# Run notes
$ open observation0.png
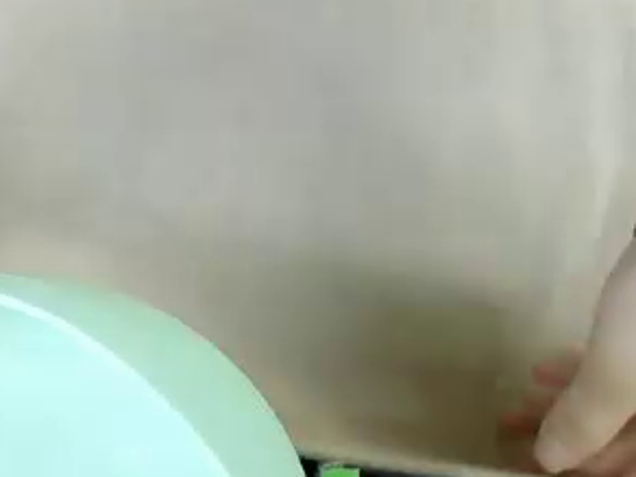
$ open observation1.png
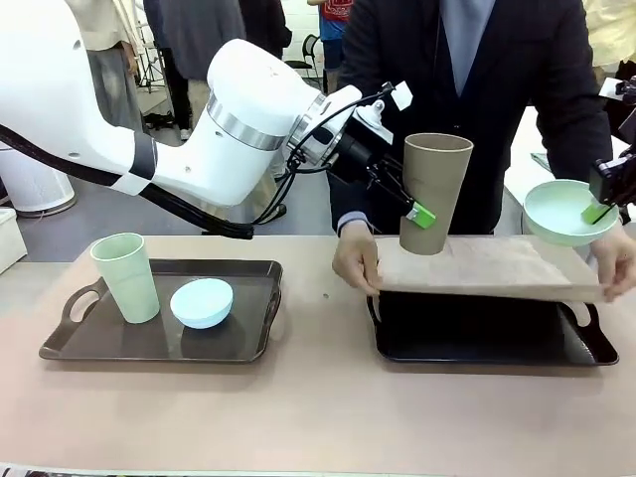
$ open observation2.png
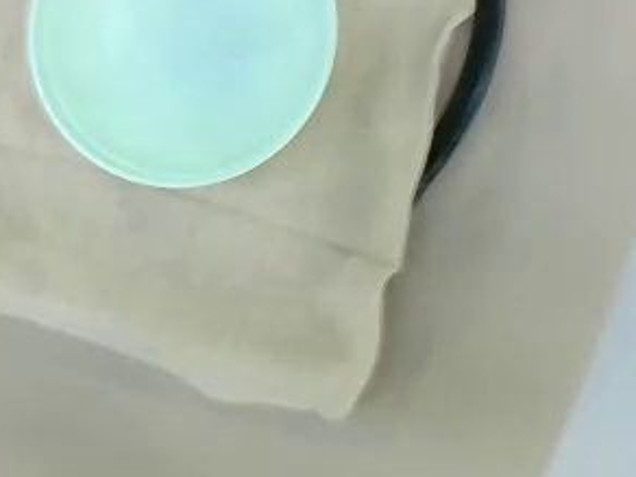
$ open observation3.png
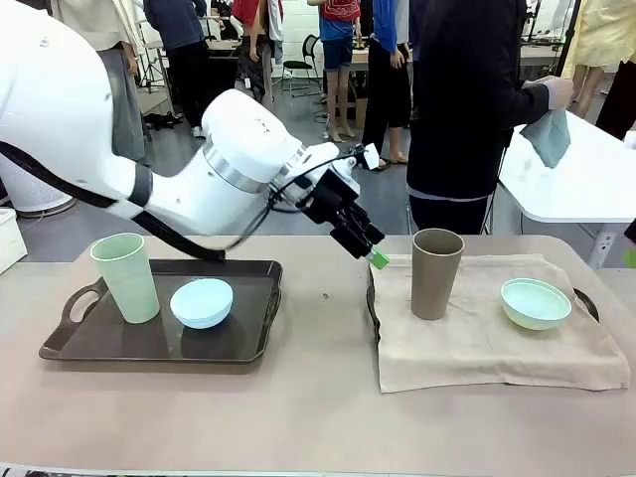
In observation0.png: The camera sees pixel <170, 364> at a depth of 119 mm.
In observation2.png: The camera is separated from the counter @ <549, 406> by 355 mm.
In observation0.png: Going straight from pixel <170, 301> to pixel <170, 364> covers 298 mm.
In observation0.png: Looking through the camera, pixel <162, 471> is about 143 mm away.
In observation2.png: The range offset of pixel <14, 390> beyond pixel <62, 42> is 89 mm.
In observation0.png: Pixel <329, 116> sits 399 mm from the camera.
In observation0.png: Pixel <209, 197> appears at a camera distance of 411 mm.
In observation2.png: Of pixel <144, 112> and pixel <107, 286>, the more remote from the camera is pixel <107, 286>.
